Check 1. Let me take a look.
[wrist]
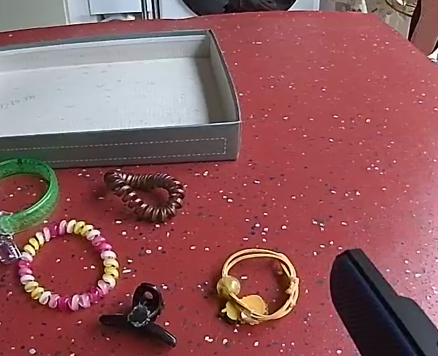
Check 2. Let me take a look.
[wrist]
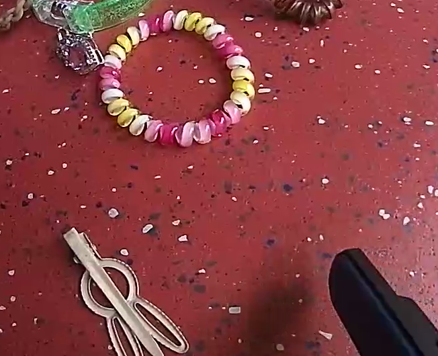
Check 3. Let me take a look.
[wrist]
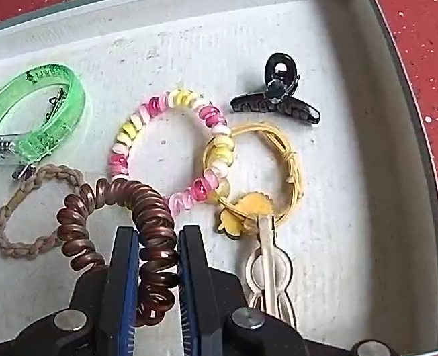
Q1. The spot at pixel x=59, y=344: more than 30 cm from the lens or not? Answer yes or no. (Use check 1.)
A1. No.

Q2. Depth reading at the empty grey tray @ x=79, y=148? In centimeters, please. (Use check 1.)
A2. 30.9

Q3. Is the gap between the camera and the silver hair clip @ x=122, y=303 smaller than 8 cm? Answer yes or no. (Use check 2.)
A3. No.

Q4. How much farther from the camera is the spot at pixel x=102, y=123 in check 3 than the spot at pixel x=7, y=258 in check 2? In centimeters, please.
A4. 8.7

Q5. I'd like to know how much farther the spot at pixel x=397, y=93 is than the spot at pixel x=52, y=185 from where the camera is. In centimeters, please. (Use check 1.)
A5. 14.9

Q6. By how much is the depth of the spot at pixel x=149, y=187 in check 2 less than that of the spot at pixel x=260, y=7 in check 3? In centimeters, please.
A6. 9.2

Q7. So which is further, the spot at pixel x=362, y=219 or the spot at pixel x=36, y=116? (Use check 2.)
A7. spot at pixel x=36, y=116

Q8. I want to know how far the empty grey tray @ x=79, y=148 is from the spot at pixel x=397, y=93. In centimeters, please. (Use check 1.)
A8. 34.6

